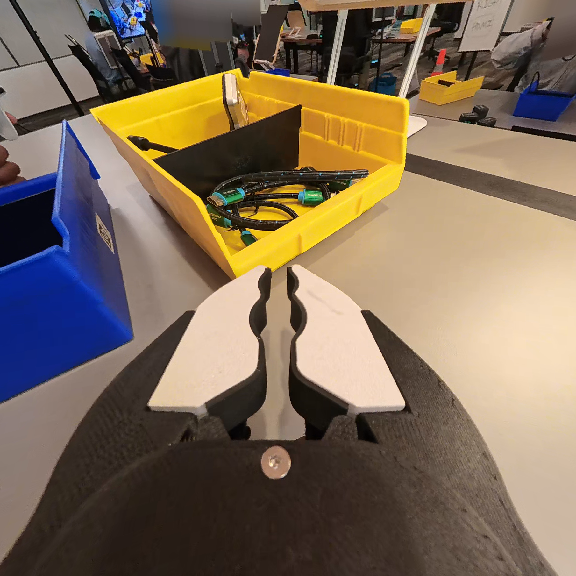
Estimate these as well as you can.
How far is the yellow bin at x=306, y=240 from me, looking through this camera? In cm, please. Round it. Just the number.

22

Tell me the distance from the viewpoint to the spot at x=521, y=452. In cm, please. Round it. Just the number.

15

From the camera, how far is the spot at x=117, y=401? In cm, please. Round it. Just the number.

6

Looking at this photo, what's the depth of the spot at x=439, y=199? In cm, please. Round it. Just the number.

30

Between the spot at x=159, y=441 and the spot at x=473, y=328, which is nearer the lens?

spot at x=159, y=441

